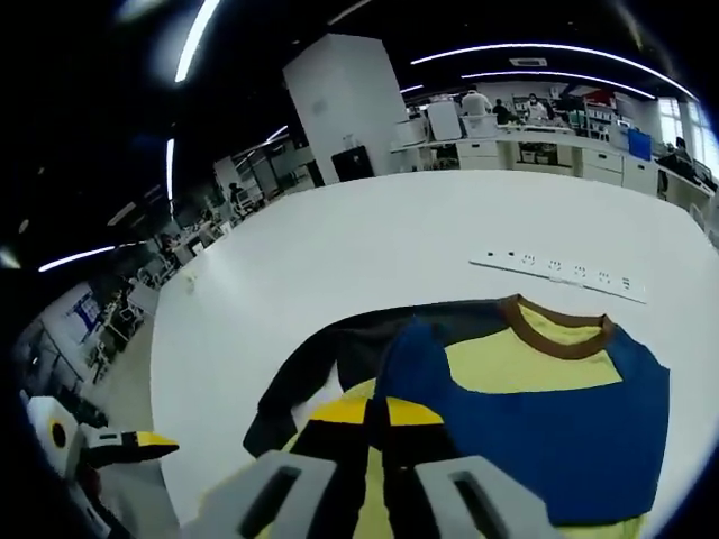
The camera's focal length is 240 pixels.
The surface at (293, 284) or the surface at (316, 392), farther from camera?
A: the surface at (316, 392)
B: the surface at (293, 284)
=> B
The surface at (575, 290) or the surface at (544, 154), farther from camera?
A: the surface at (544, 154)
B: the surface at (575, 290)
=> A
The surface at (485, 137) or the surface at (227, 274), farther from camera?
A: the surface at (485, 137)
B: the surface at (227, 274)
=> A
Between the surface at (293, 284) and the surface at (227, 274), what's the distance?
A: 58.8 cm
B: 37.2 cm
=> B
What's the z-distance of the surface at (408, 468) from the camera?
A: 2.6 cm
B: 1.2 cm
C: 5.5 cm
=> C
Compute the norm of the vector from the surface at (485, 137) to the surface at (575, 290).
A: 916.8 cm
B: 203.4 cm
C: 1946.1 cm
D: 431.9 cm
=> B
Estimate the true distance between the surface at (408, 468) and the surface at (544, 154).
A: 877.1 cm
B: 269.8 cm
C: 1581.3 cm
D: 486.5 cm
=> D
